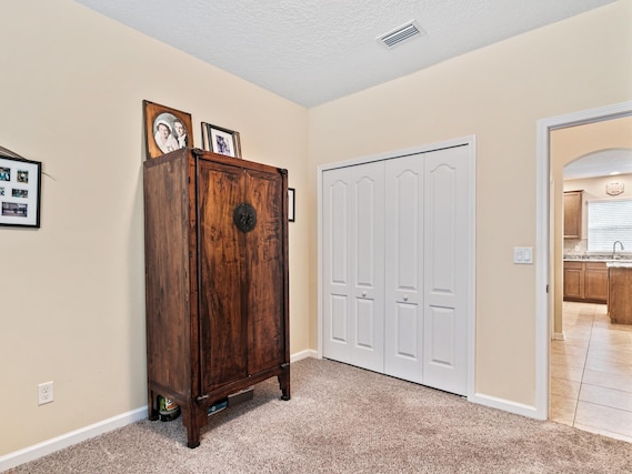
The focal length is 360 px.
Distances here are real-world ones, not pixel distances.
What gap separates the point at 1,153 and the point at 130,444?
1.80 m

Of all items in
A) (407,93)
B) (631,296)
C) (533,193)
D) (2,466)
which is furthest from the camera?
(631,296)

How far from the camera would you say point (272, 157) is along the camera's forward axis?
11.2 feet

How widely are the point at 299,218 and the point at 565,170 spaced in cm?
563

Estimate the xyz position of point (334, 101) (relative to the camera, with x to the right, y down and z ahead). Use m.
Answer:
(0.19, -1.36, 3.58)

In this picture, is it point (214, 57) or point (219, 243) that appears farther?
point (214, 57)

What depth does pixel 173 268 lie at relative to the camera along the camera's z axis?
2189mm

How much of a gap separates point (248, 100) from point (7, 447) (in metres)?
2.90

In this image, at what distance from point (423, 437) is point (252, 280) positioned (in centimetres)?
148

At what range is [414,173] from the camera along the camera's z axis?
9.98ft

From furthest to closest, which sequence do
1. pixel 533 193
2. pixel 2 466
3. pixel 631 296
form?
pixel 631 296
pixel 533 193
pixel 2 466

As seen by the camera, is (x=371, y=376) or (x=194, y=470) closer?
(x=194, y=470)

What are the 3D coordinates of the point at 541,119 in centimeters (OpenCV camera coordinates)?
(152, -80, 245)

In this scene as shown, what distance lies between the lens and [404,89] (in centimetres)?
309

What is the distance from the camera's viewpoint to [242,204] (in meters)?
2.42

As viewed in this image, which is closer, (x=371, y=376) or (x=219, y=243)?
(x=219, y=243)

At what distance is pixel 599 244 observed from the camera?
7555 mm

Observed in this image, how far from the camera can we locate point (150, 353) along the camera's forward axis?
7.78 ft

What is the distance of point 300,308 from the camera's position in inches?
145

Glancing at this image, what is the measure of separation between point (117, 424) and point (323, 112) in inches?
125

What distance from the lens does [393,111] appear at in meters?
3.17

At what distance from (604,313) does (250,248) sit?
21.8 ft

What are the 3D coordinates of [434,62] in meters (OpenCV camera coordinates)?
(0.95, -1.40, 2.88)
